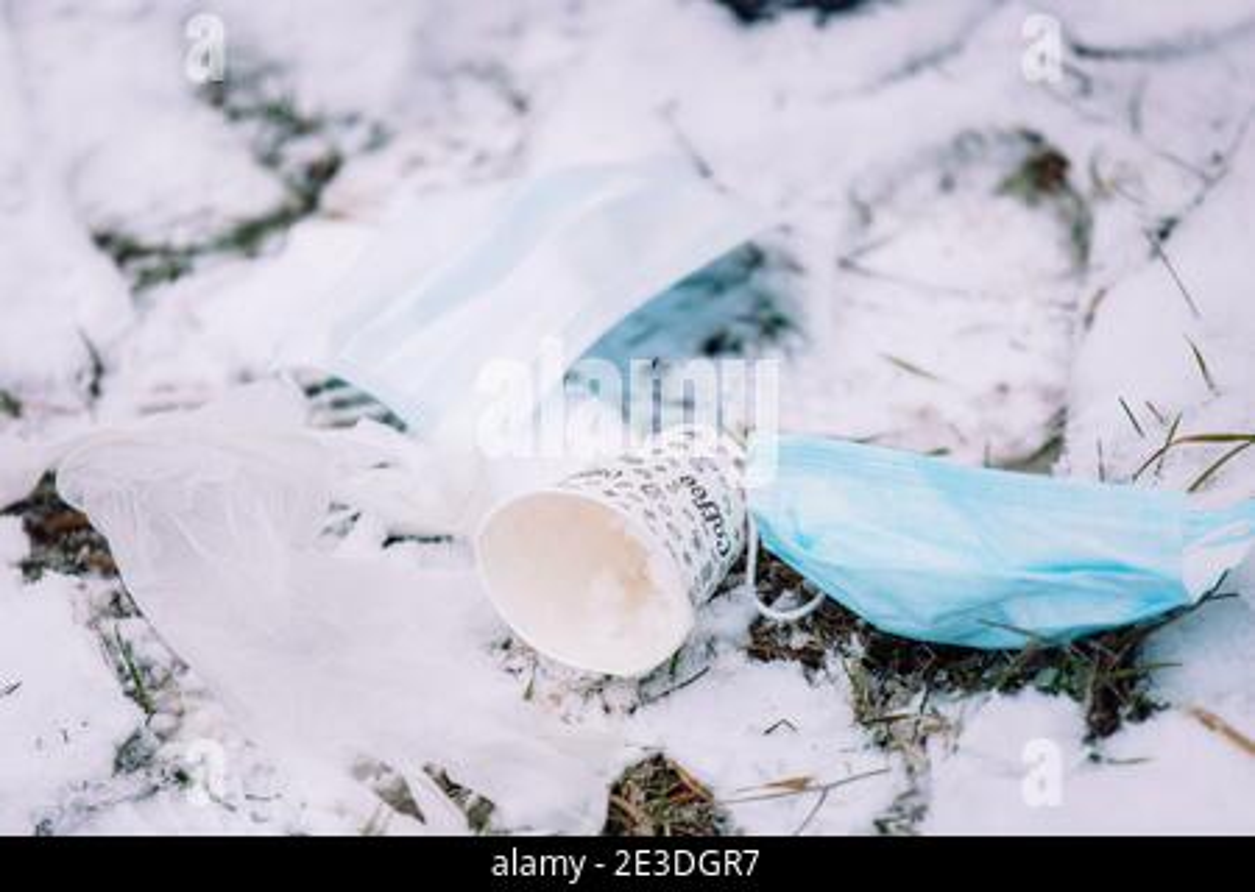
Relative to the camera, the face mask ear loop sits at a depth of 65.8 centimetres.
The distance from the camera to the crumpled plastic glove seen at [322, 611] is 64.0 centimetres.
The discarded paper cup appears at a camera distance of 65.9 centimetres.
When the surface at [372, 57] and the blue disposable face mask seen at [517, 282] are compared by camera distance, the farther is the surface at [372, 57].
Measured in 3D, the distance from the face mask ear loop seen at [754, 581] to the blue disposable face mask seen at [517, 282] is 15.7 centimetres.
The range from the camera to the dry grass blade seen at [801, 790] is 59.6 centimetres.
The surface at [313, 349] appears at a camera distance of 73.7 centimetres.
